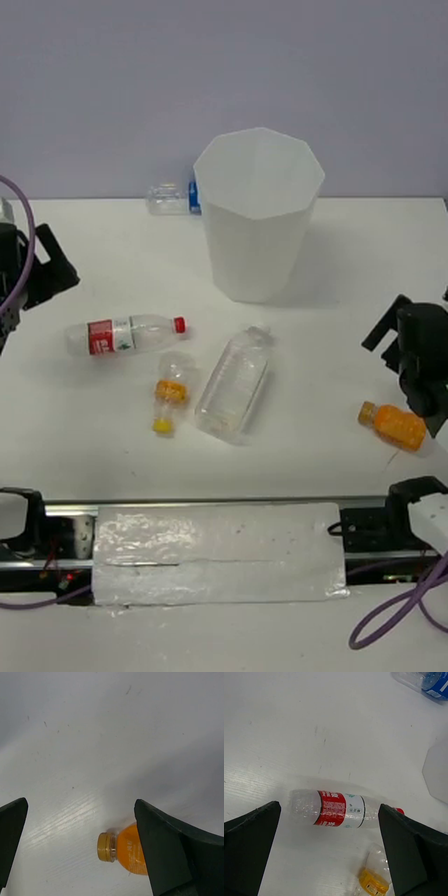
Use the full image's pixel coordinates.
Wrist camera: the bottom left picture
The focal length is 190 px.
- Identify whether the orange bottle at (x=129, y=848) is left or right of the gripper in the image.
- Right.
